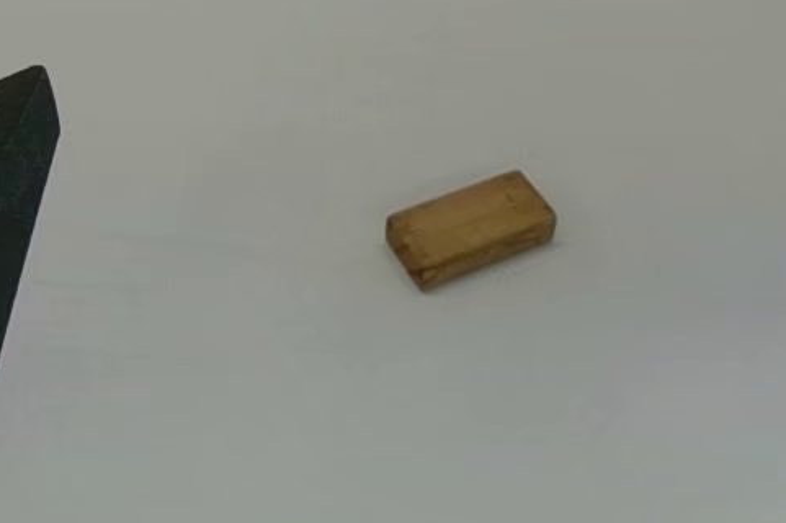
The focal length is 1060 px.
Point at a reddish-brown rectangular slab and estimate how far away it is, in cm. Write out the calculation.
Pixel: (468, 226)
Edge pixels: (398, 258), (543, 199)
Apparent size = sqrt((543 - 398)^2 + (258 - 199)^2) = 157 px
Real size ≈ 6.2 cm
Depth = focal length * real size / apparent size = 1060 * 6.2 / 157 = 41.9 cm
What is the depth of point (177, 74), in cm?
50.1
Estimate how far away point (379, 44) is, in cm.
51.9
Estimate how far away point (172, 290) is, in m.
0.40
